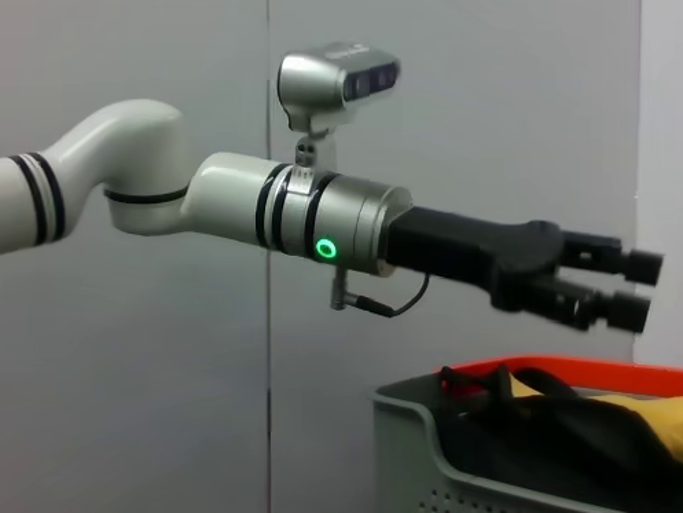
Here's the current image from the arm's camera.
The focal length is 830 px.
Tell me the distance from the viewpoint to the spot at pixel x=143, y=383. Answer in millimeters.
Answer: ~810 mm.
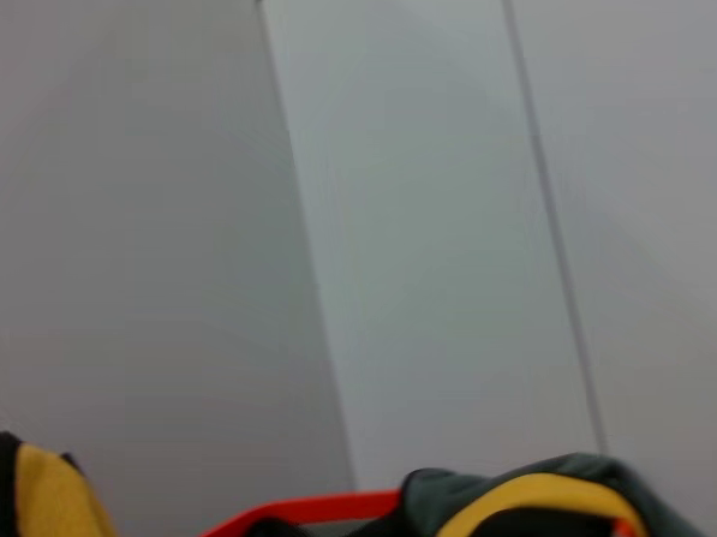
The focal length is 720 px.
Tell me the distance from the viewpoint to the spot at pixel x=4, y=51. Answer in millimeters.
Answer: ~813 mm.
